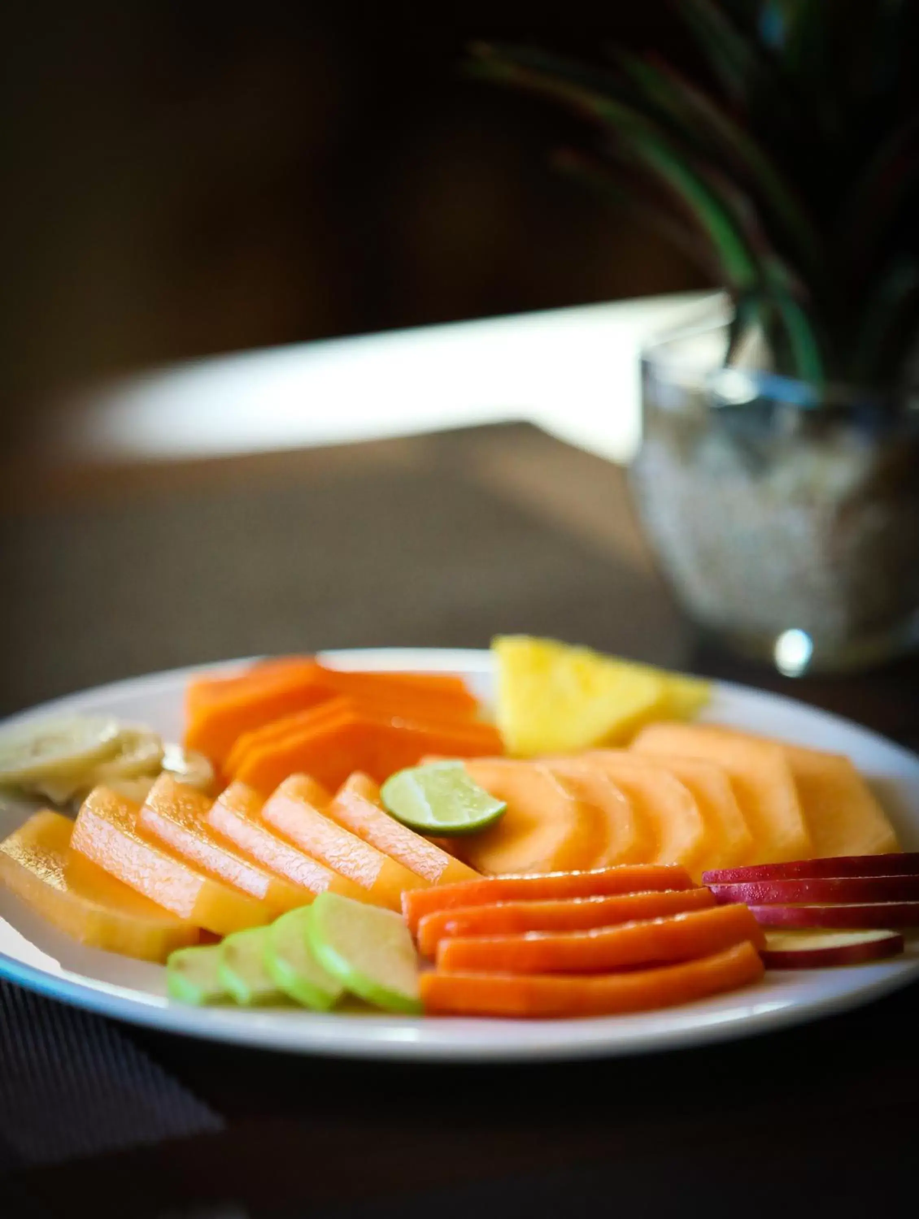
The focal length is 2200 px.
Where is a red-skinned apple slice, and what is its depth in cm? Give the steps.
Pixel: (822, 868)
Opposite edges: (702, 875), (917, 863)
Size in the image = √((917 - 702)² + (875 - 863)²) = 215 px
Actual size ≈ 6.3 cm
Depth = focal length × actual size / size in the image = 2200 × 6.3 / 215 = 64.5 cm
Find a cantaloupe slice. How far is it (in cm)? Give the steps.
Pixel: (835, 802)
Opposite edges: (735, 729), (883, 853)
Size in the image = √((883 - 735)² + (853 - 729)²) = 193 px
Actual size ≈ 6.1 cm
Depth = focal length × actual size / size in the image = 2200 × 6.1 / 193 = 69.5 cm
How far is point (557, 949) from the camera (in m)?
0.594
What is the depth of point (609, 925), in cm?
60.8
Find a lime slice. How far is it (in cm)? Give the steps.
Pixel: (439, 800)
Opposite edges: (381, 789), (503, 812)
Size in the image = √((503 - 381)² + (812 - 789)²) = 124 px
Actual size ≈ 3.9 cm
Depth = focal length × actual size / size in the image = 2200 × 3.9 / 124 = 69.2 cm
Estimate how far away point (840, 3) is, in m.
0.849
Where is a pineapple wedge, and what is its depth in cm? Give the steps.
Pixel: (580, 696)
Opposite edges: (499, 694), (704, 701)
Size in the image = √((704 - 499)² + (701 - 694)²) = 205 px
Actual size ≈ 7.4 cm
Depth = focal length × actual size / size in the image = 2200 × 7.4 / 205 = 79.4 cm
